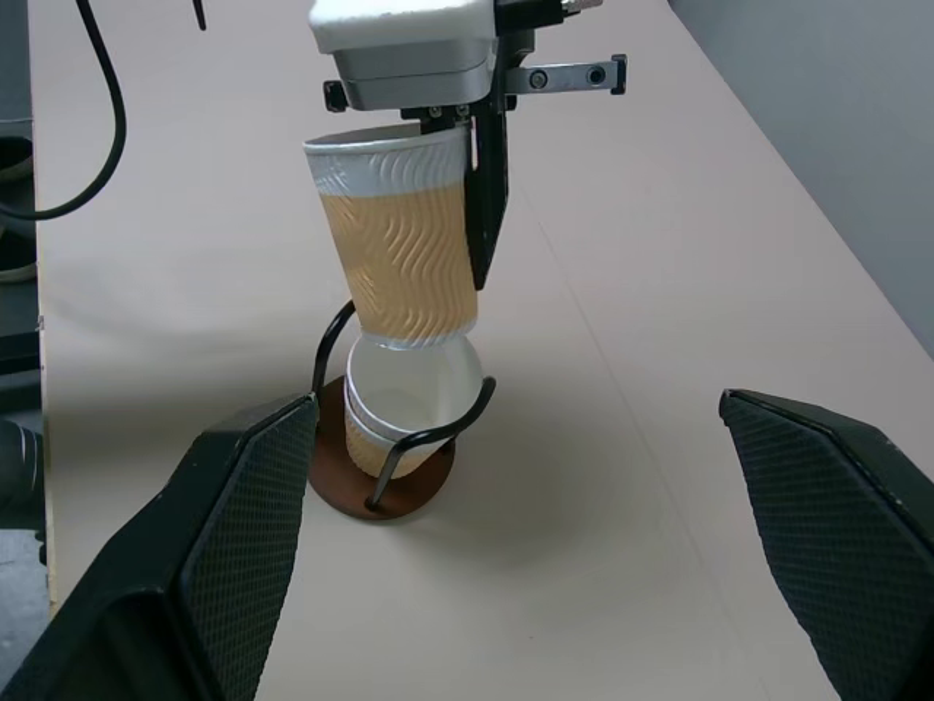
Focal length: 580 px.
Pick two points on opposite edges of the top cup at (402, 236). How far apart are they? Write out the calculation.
Real span ~ 5.3 cm
Edges: (336, 246), (464, 228)
Span in pixels = sqrt((464 - 336)**2 + (246 - 228)**2) = 129 px
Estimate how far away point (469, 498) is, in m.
0.390
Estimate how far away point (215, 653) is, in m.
0.063
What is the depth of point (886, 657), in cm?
6.5
